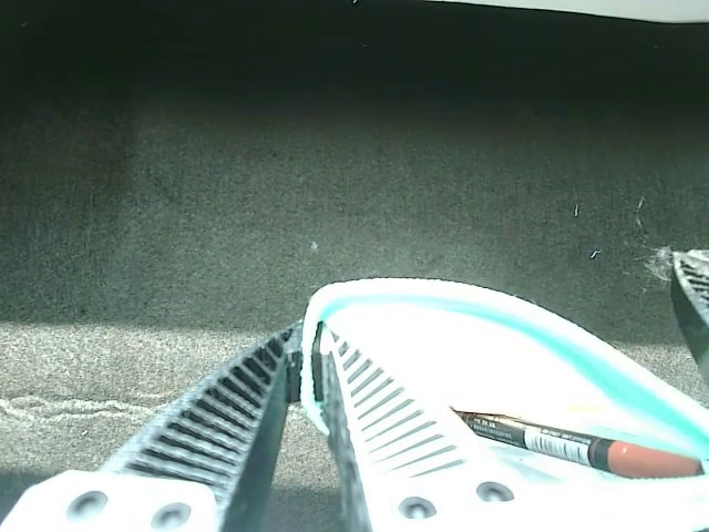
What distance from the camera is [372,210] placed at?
0.859ft

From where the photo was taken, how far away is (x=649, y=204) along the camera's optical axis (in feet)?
0.865

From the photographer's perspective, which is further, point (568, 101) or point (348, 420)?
point (568, 101)

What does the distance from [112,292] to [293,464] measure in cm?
12.9

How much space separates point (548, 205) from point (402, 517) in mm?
224

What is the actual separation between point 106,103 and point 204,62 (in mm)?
55

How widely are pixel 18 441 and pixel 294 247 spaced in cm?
17.2

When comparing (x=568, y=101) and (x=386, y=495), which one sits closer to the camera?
(x=386, y=495)

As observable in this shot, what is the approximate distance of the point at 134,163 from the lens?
26.1 cm

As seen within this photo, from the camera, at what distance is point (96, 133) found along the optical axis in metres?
0.261

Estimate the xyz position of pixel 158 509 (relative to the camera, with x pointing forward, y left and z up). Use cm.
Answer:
(6.9, 2.7, -3.2)

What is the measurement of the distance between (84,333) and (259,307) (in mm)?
90

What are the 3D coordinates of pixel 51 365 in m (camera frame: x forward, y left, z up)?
(0.257, 0.156, -0.047)

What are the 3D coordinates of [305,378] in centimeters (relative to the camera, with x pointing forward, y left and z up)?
(13.9, 1.4, -2.9)

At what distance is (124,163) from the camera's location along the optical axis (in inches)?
10.26

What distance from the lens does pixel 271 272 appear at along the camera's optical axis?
261 millimetres

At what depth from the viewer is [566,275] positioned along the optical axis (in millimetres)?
262

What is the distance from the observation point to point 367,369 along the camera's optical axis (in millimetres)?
118

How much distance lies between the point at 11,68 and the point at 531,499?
311 millimetres

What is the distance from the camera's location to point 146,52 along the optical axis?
0.261 meters
